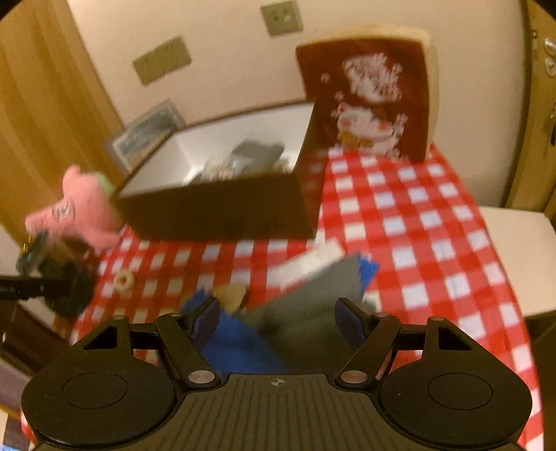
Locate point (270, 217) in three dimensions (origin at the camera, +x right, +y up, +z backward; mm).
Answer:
(-9, 29, -328)

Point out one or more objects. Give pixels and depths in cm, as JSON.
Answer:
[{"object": "folded grey cloth", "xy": [309, 294], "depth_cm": 27.2}, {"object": "red-and-white checked tablecloth", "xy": [399, 208], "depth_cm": 34.3}, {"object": "rumpled blue fabric", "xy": [235, 343], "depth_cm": 25.2}]

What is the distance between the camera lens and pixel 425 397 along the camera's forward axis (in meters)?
0.044

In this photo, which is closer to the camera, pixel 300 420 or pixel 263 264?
pixel 300 420

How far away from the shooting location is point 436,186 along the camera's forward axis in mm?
347

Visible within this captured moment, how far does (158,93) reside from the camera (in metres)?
0.593

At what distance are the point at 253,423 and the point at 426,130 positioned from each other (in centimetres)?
43.3

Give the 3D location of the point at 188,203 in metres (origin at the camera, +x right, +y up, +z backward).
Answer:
(-0.122, 0.050, -0.339)

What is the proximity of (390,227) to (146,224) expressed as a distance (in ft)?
1.274

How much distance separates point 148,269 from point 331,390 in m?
0.427

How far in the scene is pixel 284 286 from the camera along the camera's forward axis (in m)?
0.308

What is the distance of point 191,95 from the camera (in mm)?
602

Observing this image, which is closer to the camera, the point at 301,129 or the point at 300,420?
the point at 300,420

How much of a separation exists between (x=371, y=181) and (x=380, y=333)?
14.30 inches

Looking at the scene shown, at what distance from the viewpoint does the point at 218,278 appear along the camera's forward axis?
353mm

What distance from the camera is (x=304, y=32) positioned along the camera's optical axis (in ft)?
1.517

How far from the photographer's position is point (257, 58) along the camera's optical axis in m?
0.524

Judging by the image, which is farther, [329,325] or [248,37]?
[248,37]
